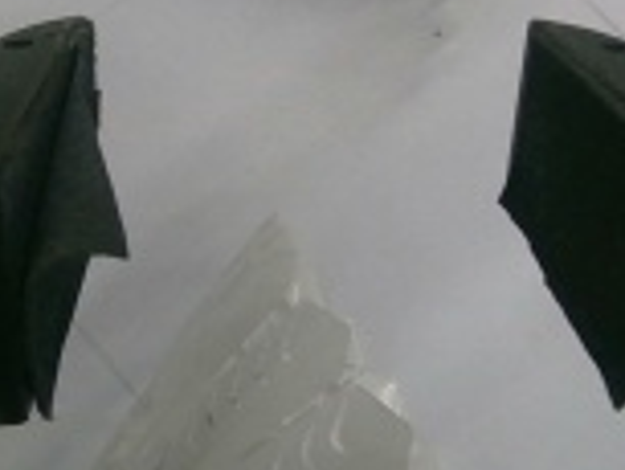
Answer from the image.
Could you estimate how much farther the surface at (508, 288) is from the camera than the surface at (610, 47)? Tell me briefly.

2.6 inches behind.

Could you estimate how much farther the surface at (373, 55) is from the camera than the surface at (104, 361)? Tell me briefly.

0.9 inches behind.

The surface at (357, 316) — depth? Tell me briefly.

Maybe 6.4 inches.

So how far away from us is the surface at (500, 288) in this picture? Tell me briefly.

Looks like 6.6 inches.

